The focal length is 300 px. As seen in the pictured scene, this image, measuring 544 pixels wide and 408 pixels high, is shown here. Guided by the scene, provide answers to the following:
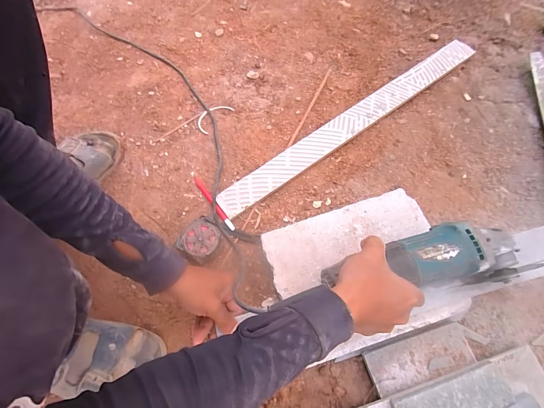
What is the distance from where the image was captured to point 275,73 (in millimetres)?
729

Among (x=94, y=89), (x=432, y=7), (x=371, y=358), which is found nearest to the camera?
(x=371, y=358)

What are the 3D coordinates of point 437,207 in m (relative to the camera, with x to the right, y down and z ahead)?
(0.302, 0.006, 0.546)

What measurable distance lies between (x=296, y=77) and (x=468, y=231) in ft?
1.735

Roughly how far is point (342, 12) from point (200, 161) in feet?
2.031

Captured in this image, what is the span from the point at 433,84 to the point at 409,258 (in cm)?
51.5

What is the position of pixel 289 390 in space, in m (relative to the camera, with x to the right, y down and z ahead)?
(0.026, 0.277, 0.444)

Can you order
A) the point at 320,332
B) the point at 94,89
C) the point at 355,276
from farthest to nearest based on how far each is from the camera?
1. the point at 94,89
2. the point at 355,276
3. the point at 320,332

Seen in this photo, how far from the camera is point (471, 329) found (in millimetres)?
458

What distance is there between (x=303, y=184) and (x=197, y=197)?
20.5 cm

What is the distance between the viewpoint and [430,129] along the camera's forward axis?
62.9cm

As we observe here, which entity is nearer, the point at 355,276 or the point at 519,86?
the point at 355,276

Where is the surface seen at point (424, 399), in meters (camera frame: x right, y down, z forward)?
(0.201, 0.257, 0.393)

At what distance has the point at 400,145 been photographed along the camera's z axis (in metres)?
0.617

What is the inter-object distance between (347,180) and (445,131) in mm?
246

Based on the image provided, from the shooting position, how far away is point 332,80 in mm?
726

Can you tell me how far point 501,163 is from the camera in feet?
1.911

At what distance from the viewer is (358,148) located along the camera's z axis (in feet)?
2.012

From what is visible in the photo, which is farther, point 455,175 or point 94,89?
point 94,89

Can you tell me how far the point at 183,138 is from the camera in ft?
2.099

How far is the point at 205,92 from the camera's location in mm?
711

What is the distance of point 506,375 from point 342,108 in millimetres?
543
